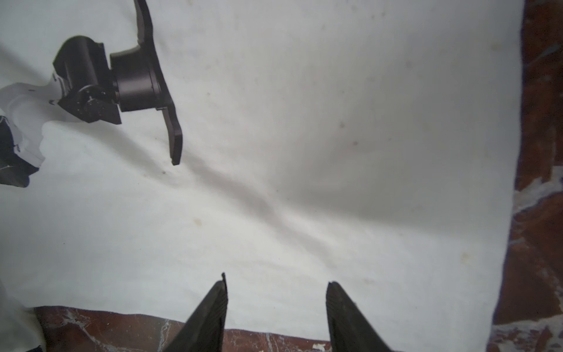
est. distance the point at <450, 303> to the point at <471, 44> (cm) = 14.6
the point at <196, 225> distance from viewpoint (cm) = 15.7
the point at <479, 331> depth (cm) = 13.1
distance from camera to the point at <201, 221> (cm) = 15.6
